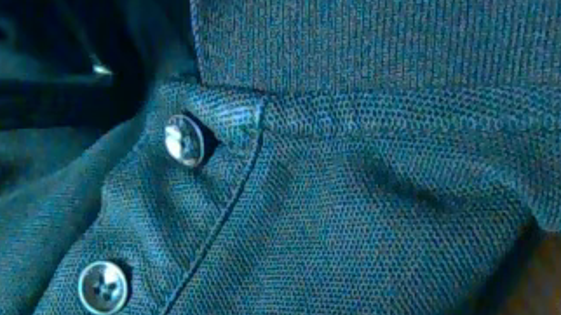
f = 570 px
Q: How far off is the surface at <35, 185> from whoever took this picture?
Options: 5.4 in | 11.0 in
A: 5.4 in
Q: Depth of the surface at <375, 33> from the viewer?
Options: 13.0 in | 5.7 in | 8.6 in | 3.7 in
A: 3.7 in
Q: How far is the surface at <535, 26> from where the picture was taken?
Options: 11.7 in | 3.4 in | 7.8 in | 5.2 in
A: 3.4 in
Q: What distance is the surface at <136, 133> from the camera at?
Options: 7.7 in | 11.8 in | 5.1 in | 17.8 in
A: 5.1 in
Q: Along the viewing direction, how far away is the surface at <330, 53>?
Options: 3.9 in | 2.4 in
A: 3.9 in
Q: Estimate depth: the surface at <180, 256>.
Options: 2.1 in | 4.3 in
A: 4.3 in
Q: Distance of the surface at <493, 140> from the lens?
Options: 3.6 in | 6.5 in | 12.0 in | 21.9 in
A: 3.6 in
